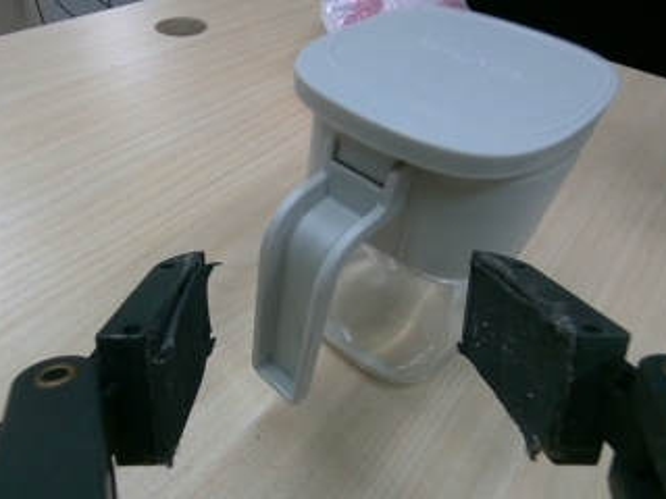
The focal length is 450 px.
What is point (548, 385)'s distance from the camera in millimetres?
76

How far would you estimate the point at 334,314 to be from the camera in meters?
0.20

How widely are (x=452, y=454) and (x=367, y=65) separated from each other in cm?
13.1

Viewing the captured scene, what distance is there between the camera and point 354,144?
4.47 inches

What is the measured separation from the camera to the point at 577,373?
71mm

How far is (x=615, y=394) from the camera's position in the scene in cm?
7.0

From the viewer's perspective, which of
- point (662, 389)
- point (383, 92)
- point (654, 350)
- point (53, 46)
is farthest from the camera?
point (53, 46)

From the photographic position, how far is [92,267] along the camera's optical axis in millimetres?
200

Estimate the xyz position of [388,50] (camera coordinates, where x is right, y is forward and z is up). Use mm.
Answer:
(16, 131, 57)

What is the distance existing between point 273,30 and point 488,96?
370 millimetres

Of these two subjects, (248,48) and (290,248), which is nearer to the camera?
(290,248)

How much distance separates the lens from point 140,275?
0.653 ft

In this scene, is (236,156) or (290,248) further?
(236,156)

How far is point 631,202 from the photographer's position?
28.6 cm

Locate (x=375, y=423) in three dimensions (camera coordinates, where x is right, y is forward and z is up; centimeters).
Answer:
(1.5, 16.5, -6.3)

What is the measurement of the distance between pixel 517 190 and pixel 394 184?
0.03m

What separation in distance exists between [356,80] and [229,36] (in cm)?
34.6

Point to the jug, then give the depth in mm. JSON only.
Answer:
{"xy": [427, 198], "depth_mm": 113}
